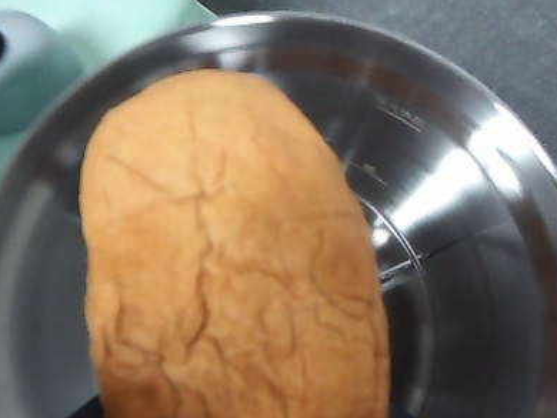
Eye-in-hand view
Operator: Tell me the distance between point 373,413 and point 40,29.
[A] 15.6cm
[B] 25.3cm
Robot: [A]
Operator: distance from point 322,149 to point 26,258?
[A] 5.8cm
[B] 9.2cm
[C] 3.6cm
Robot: [B]
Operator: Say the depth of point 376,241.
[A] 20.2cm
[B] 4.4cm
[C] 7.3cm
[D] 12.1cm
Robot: [A]
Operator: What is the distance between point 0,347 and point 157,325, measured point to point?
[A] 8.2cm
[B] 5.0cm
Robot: [A]
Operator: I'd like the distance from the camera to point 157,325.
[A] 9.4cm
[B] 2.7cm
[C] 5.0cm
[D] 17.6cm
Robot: [A]
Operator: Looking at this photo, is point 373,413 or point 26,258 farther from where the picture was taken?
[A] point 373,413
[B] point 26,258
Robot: [B]
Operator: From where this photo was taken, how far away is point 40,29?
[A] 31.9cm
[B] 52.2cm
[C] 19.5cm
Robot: [C]
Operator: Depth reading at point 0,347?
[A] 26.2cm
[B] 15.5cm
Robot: [B]
